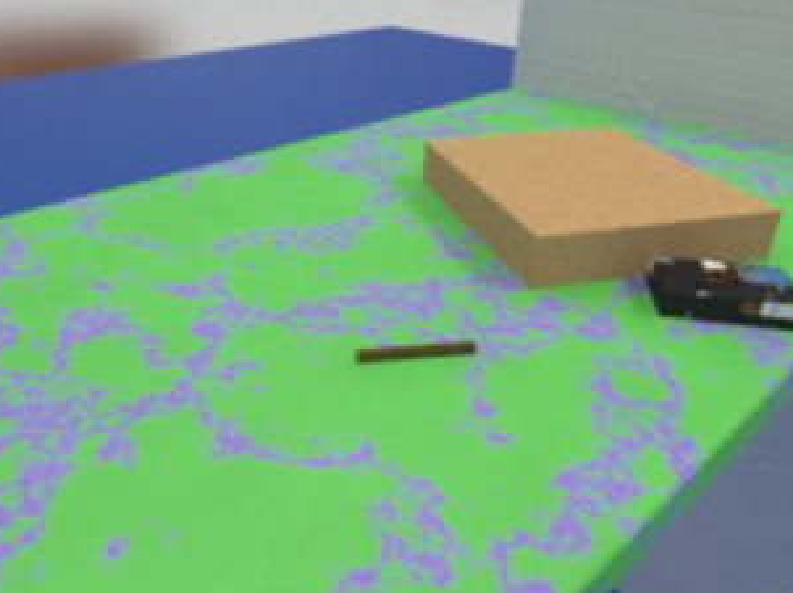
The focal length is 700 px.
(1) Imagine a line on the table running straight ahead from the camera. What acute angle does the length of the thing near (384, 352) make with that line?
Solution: 76 degrees
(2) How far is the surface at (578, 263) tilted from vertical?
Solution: 0 degrees
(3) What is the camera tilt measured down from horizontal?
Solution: 30 degrees
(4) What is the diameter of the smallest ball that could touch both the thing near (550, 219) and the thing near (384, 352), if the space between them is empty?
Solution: 3.5 inches
